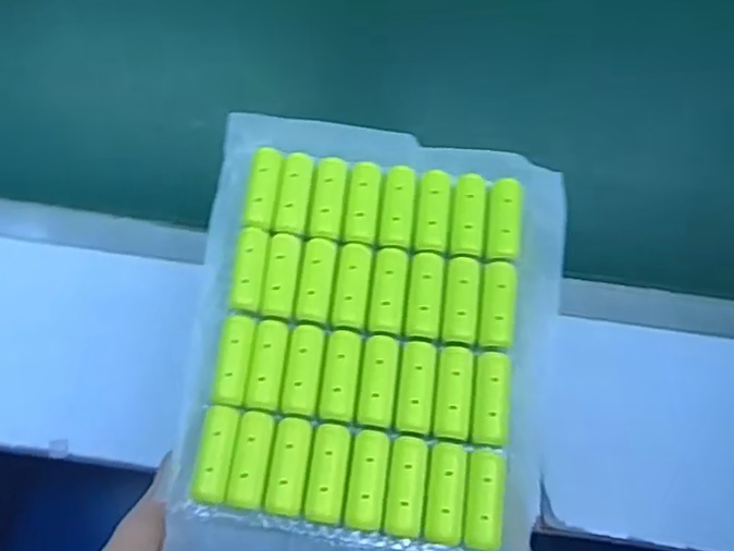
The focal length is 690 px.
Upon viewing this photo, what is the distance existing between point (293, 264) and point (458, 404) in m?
0.19

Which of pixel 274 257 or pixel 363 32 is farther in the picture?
pixel 363 32

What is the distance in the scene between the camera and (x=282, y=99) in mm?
1106

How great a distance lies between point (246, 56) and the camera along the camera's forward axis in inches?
42.57

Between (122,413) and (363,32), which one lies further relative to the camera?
(363,32)

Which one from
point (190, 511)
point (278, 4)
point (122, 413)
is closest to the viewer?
point (190, 511)

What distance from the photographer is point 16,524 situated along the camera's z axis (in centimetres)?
144.7

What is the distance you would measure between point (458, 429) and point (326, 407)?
11.1 cm

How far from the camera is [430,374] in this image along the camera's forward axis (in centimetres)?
59.4

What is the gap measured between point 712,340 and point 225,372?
2.111ft

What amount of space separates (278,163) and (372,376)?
0.695 feet

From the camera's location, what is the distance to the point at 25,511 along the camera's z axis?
57.69 inches

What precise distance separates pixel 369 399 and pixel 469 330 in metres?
0.10

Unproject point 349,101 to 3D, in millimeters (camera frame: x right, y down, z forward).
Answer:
(-30, -291, 1145)

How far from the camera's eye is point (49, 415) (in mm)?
783

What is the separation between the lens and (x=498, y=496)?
0.57 meters

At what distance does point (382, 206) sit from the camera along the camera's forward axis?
634mm

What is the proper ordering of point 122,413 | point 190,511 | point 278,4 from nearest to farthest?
point 190,511 → point 122,413 → point 278,4

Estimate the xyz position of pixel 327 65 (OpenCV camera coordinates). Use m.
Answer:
(-0.064, -0.340, 1.105)

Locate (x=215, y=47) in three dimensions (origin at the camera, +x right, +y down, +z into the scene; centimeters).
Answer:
(-24.2, -36.5, 107.2)

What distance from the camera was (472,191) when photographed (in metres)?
0.63

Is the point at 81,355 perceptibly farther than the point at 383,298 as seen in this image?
Yes

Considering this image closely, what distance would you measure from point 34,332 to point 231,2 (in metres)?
0.59
